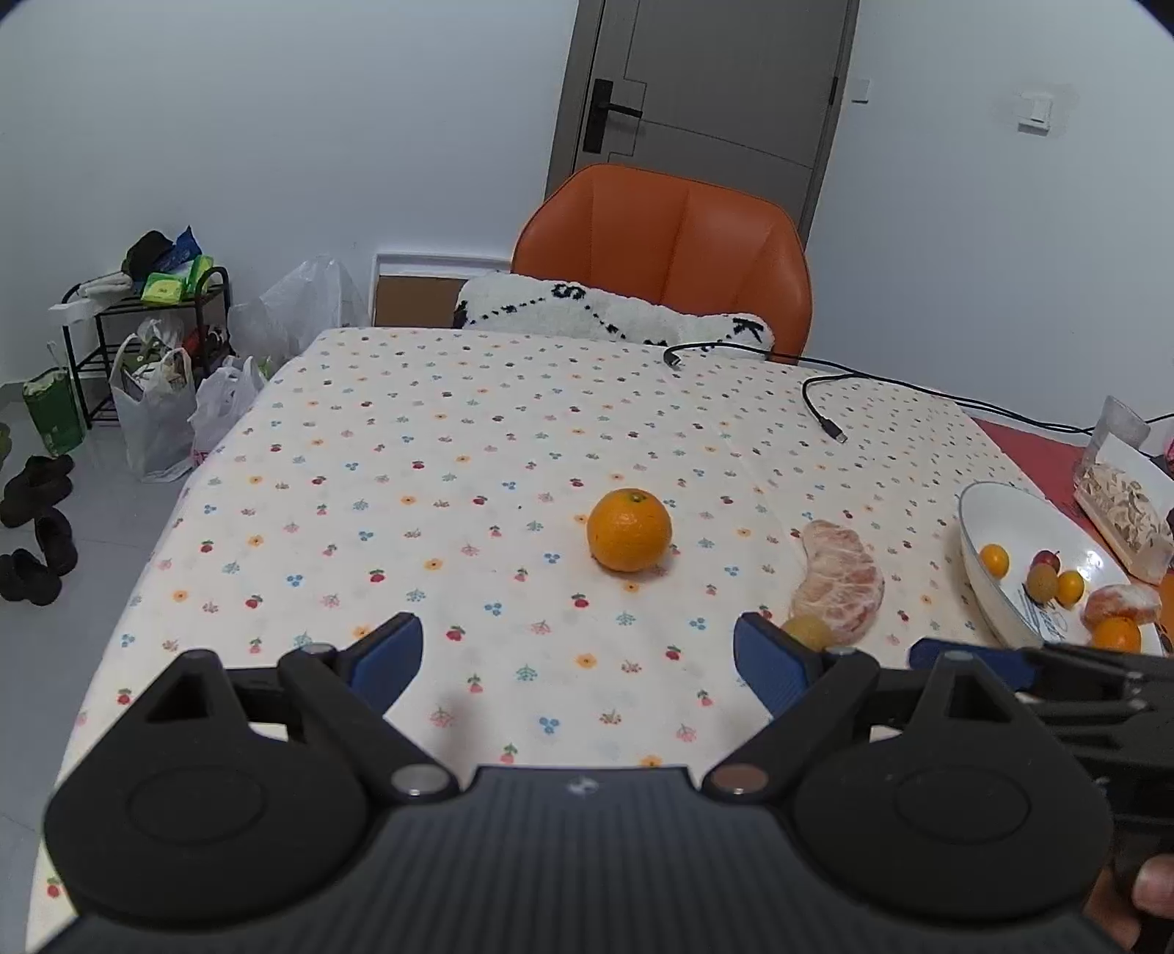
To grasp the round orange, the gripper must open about 0.040 m.
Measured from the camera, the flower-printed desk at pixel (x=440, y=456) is 0.304 m away.
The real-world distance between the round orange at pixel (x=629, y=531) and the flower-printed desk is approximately 0.126 m.
